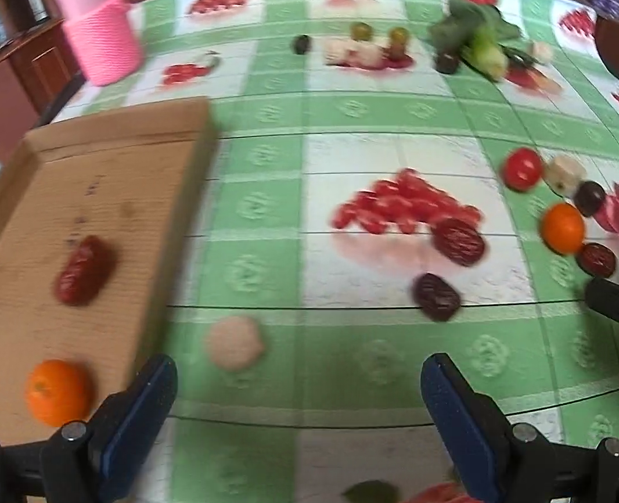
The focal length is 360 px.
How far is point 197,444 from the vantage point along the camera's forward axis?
0.141 meters

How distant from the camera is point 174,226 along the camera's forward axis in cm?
17.9

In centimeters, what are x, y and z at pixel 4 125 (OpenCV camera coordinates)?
(-126.3, -53.9, 101.0)

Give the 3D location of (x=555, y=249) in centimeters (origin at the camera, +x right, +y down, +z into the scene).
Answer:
(15.3, -0.2, 18.4)

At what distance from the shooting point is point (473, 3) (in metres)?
0.284

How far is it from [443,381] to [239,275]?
0.417 feet

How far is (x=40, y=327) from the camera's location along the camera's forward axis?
0.565 feet

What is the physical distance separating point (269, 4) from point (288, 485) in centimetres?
53.1

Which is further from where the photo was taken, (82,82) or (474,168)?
(82,82)

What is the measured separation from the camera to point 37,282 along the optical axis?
19.1cm

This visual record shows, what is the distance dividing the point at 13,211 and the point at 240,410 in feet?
0.887

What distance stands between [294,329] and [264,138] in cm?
15.0

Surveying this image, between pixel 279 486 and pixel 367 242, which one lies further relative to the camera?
pixel 367 242

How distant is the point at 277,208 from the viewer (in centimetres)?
21.6

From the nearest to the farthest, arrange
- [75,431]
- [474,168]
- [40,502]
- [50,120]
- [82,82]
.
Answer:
[75,431] → [40,502] → [474,168] → [50,120] → [82,82]

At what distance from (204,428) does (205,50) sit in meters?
0.399

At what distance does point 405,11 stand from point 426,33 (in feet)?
0.206

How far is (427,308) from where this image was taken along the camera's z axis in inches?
6.62

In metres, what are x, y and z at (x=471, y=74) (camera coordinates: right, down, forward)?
(0.169, -0.184, 0.311)

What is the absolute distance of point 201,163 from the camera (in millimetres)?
217

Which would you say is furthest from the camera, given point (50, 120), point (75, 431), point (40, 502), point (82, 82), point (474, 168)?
point (82, 82)

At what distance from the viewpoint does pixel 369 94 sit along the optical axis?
28.4 centimetres

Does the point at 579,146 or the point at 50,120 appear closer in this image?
the point at 579,146
